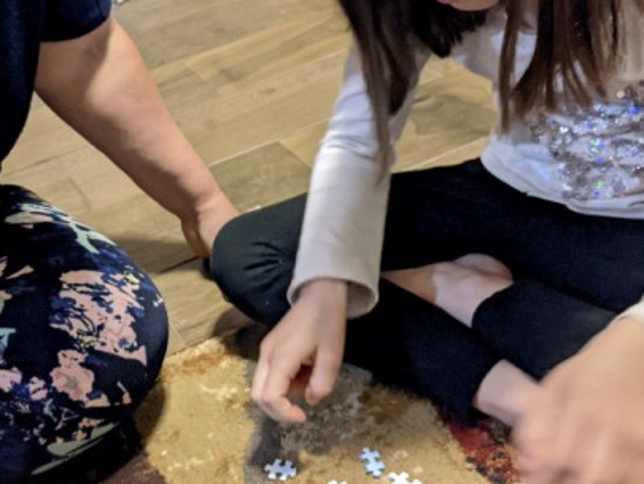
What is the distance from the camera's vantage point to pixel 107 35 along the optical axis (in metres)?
1.17

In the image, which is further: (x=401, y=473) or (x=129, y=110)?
(x=129, y=110)

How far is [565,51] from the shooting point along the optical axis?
863 millimetres

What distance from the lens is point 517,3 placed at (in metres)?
0.82

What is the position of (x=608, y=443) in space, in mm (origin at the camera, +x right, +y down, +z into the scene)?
(194, 136, 692)

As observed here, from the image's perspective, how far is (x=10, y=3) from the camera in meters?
0.97

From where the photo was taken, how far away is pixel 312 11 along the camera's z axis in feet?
6.47

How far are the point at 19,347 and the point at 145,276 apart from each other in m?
0.19

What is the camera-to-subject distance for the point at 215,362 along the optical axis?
1.17 m

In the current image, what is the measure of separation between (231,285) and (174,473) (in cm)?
23

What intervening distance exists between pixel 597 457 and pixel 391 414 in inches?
16.1

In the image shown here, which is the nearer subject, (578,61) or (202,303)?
(578,61)

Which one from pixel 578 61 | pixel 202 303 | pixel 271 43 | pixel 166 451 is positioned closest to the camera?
pixel 578 61

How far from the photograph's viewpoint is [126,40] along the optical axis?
3.91 feet

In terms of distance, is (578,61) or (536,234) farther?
(536,234)

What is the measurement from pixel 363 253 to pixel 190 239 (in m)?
0.36

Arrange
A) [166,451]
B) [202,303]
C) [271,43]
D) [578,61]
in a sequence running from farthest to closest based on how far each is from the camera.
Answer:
[271,43] > [202,303] > [166,451] > [578,61]

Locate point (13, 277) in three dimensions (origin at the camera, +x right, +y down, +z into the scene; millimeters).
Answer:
(-331, 39, 1032)

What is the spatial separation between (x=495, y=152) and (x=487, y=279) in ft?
0.49

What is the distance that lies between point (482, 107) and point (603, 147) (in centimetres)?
58

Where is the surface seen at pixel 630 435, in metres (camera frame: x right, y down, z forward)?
(0.21, 0.13, 0.70)

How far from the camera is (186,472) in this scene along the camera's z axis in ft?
3.42

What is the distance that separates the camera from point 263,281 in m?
1.13
